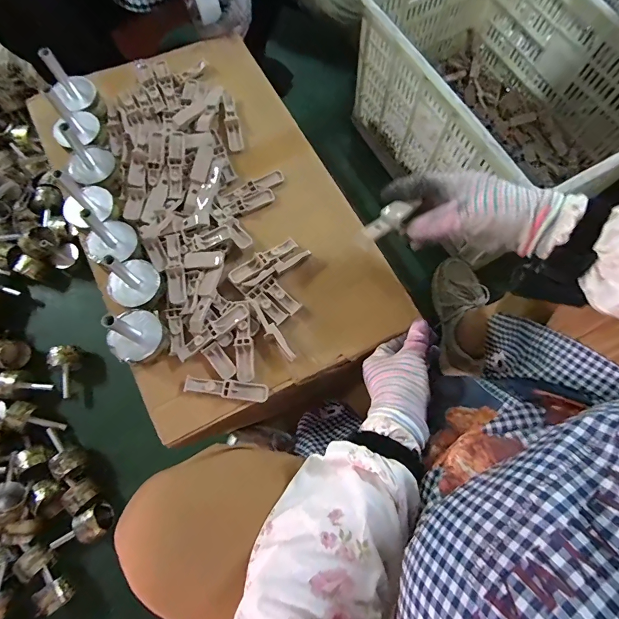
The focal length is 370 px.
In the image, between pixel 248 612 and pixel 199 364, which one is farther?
pixel 199 364

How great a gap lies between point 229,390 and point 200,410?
4.5 cm

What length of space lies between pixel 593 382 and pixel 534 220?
20.8 centimetres

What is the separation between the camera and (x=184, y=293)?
47.1cm

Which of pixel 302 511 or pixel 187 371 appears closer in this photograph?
pixel 302 511

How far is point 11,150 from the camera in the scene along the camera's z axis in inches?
35.82

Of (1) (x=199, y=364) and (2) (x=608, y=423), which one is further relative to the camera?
(1) (x=199, y=364)

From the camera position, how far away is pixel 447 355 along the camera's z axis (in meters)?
0.744

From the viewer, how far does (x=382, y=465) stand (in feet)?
1.117

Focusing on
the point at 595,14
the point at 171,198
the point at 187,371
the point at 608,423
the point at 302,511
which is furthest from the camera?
the point at 595,14

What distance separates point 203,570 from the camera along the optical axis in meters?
0.336

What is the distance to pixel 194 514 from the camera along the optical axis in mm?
344

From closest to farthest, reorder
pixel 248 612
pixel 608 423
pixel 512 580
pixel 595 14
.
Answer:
pixel 512 580
pixel 608 423
pixel 248 612
pixel 595 14

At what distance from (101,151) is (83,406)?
58.0cm

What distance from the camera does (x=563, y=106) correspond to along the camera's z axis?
805mm

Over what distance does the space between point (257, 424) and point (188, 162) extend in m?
0.497

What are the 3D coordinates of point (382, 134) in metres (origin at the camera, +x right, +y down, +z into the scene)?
(0.174, -0.417, 0.877)

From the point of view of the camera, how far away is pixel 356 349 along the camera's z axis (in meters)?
0.461

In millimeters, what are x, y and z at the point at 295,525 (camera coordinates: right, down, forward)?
(-12, 182, 311)

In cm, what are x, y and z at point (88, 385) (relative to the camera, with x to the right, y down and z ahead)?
(-50.5, 17.3, 83.8)

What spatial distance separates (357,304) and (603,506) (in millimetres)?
309

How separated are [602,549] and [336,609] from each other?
7.10 inches

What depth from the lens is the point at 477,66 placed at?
3.066 feet
